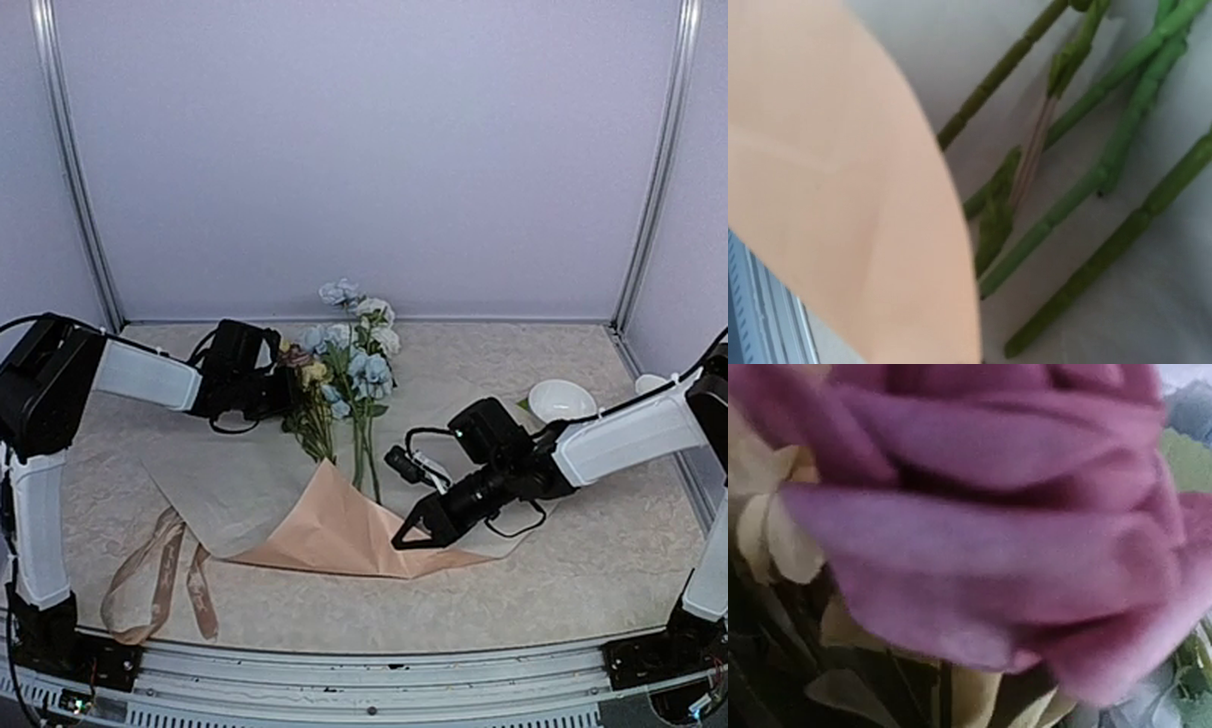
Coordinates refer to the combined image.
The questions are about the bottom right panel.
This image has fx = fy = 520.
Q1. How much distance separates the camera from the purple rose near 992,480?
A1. 2.3 in

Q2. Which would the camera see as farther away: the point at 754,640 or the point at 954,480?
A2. the point at 754,640

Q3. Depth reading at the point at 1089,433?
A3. 2.2 in

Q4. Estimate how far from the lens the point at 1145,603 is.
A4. 2.2 in

